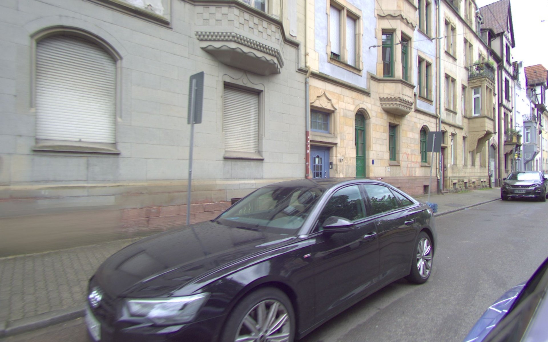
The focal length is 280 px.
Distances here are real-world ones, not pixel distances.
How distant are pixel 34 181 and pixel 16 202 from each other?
0.42 m

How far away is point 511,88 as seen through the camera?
2944cm

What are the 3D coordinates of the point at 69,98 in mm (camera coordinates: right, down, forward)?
(-3827, -1271, 5404)

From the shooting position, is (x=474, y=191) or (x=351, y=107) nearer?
(x=351, y=107)

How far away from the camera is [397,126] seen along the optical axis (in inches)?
552

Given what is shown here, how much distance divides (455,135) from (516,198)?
17.5ft

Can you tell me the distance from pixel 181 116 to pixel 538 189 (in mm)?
17750

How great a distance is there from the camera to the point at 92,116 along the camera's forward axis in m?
5.64

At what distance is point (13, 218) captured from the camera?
4.66 m

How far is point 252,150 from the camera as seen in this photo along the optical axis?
823cm

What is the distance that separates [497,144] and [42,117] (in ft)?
110

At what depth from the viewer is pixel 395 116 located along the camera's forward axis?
13.6 meters

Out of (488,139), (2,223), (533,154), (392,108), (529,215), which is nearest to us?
(2,223)

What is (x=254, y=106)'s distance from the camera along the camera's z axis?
27.1ft

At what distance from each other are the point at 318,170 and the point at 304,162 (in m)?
1.16

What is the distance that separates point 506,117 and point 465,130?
492 inches

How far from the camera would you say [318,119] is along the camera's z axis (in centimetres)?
1049

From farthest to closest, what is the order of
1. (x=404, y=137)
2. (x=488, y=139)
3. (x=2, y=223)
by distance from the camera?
(x=488, y=139)
(x=404, y=137)
(x=2, y=223)

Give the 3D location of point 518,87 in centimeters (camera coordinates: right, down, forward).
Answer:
(2942, -919, 3362)

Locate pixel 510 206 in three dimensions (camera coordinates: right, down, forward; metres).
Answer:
(10.21, 1.59, 12.05)

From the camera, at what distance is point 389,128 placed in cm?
1376

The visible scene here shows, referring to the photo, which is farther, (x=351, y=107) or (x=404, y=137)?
(x=404, y=137)

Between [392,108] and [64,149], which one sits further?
[392,108]
